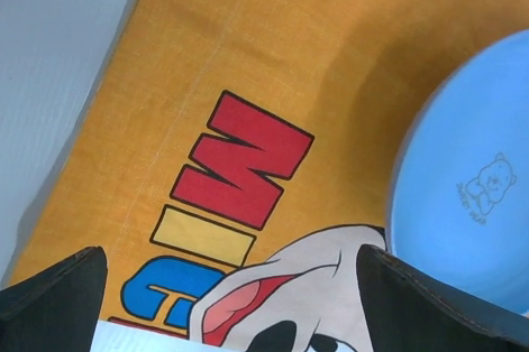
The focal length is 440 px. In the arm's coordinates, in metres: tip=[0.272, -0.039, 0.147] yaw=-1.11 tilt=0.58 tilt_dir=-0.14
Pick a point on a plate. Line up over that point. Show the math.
Plate: at (484, 205)
Spot straight below the gripper: (155, 153)
Error right in the picture ≈ 0.219 m
Error up in the picture ≈ -0.049 m
Picture right, in the arm's axes = (cos(yaw), sin(yaw)) = (cos(-1.11), sin(-1.11)) = (0.445, -0.896)
Picture up, in the arm's axes = (-sin(yaw), cos(yaw)) = (0.896, 0.445)
Move = error right * picture right + error up * picture up = 0.219 * (0.445, -0.896) + (-0.049) * (0.896, 0.445) = (0.054, -0.218) m
Goal = tip + move = (0.272, -0.039) + (0.054, -0.218) = (0.326, -0.257) m
Distance to move = sqrt(0.054^2 + (-0.218)^2) = 0.225 m
Lined up before moving (within 0.02 m)? 0.225 >= 0.02, so no
